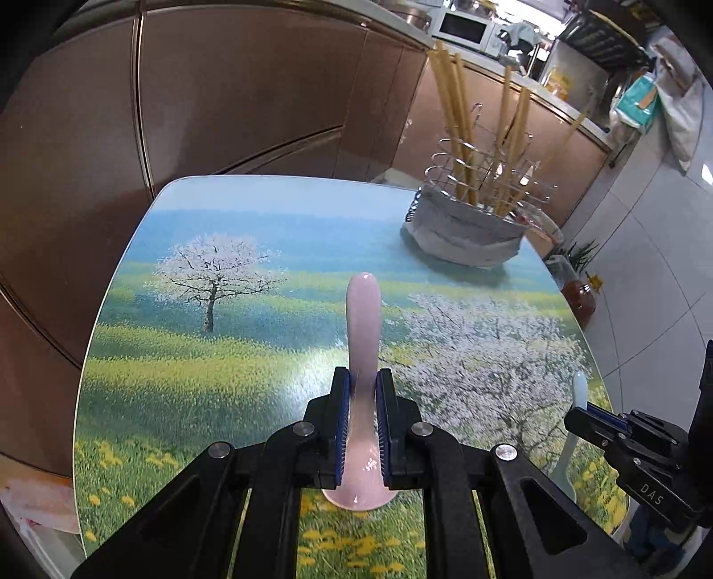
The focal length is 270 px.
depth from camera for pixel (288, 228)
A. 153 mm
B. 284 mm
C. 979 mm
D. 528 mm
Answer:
B
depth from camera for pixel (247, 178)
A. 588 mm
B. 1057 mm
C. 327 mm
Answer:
C
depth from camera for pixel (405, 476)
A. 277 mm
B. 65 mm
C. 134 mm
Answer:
B
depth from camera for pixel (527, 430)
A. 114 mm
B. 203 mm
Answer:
B
